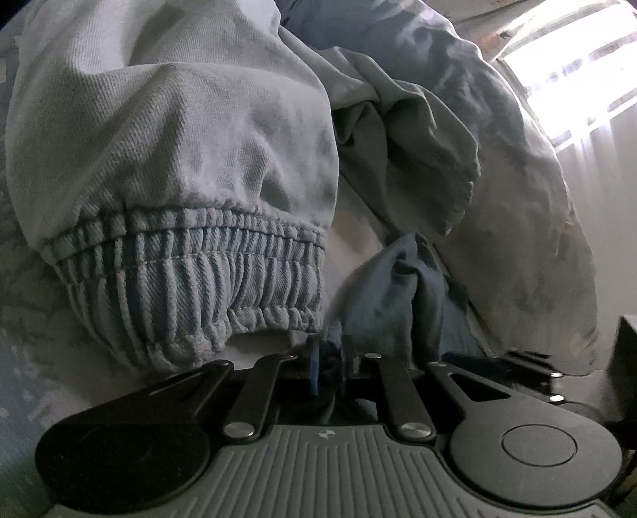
### Depth estimate for pixel (x=536, y=141), please. In inches, please. Just the number.
15.2

### Pixel (x=217, y=142) is how far from the camera in inches? Just the number.
3.0

### Compute the depth of pixel (x=135, y=387) in camera coordinates. In inches, please. Just the number.
2.9

